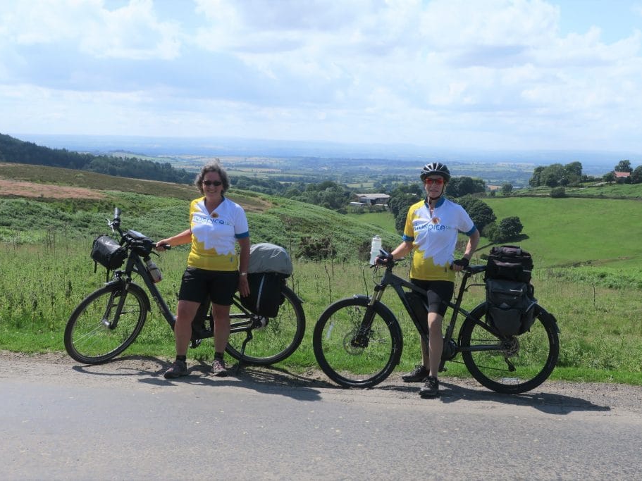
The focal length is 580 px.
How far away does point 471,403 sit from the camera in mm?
5093

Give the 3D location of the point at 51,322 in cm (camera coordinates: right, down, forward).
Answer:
(-353, 107, 764)

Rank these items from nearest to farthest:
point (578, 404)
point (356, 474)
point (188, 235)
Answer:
point (356, 474) → point (578, 404) → point (188, 235)

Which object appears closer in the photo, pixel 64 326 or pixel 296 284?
pixel 64 326

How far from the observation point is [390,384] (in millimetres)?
5648

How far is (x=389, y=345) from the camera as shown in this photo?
18.7 feet

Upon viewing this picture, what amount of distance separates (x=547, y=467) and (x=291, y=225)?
5591 cm

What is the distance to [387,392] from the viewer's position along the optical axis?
17.6 feet

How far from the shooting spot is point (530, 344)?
19.1ft

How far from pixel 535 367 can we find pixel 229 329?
309 cm

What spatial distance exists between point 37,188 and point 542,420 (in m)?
56.8

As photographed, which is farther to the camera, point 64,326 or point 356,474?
point 64,326

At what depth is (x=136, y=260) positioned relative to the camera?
20.4ft

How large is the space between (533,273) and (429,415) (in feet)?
67.2

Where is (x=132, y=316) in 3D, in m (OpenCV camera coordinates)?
(-2.07, 0.84, 6.41)

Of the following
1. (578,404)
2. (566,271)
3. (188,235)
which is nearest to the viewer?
(578,404)

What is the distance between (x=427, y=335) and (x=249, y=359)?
1.89m

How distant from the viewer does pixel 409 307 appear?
18.5 ft

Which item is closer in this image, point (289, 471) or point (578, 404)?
point (289, 471)

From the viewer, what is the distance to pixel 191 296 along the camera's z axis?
568 centimetres

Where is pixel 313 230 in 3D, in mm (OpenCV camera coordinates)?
(-782, -999, 59038)

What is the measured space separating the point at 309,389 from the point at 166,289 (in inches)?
231

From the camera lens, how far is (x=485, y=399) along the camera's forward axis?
5.23 metres
